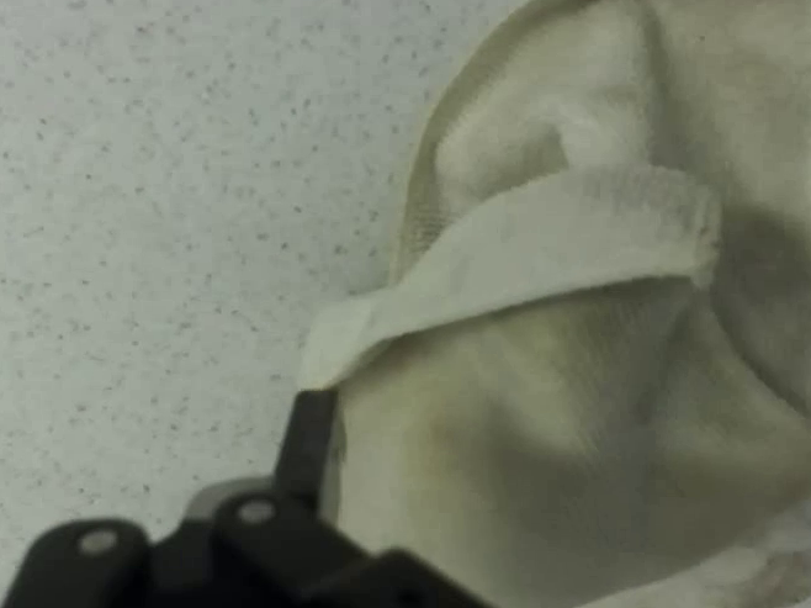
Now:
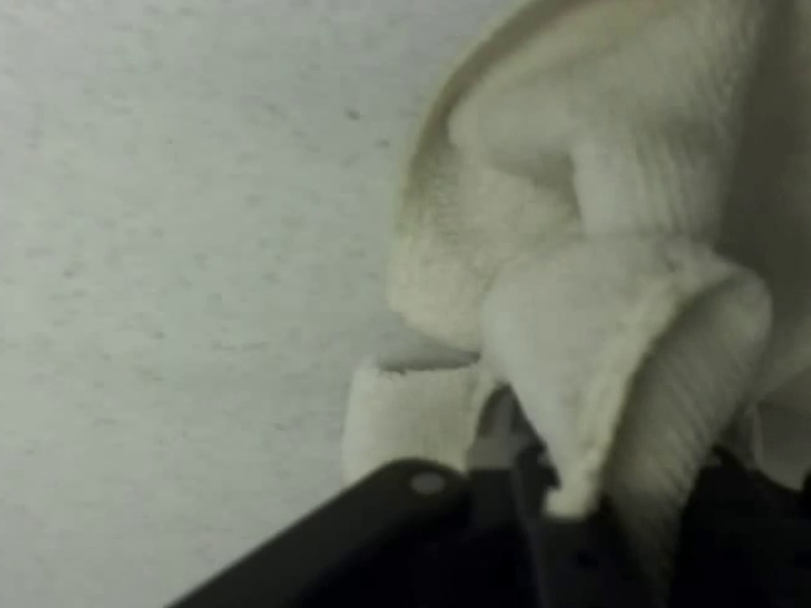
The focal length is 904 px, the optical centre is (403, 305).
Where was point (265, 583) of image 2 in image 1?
on the gripper
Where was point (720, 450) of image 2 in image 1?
on the gripper
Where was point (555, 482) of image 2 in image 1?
on the gripper
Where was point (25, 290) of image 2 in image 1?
out of view
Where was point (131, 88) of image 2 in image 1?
out of view
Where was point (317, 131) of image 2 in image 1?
out of view
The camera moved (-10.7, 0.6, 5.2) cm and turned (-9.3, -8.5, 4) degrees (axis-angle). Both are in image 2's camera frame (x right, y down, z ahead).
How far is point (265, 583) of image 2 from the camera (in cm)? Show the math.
Same point in image 1: it moves with the camera, so can't triangulate
Estimated depth ≈ 10.0 cm
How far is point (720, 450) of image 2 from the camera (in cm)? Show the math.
Same point in image 1: it moves with the camera, so can't triangulate
Estimated depth ≈ 13.0 cm
